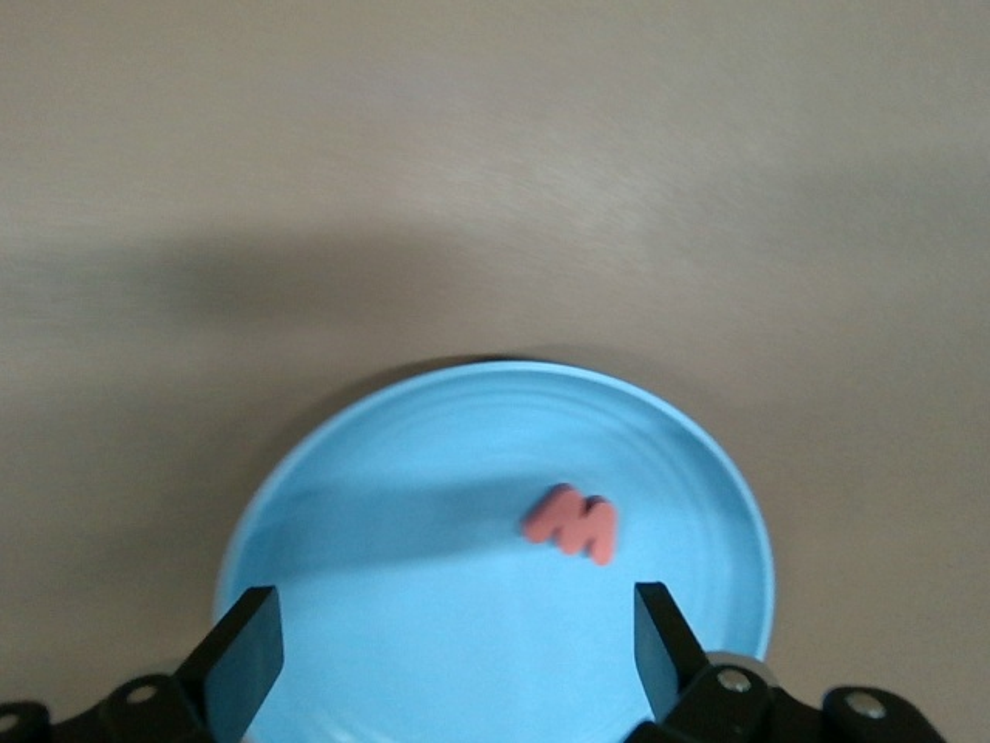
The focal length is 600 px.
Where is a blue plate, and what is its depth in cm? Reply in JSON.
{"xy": [438, 627], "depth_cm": 23.2}
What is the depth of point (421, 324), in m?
0.212
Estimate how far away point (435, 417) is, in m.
0.208
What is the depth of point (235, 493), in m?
0.218
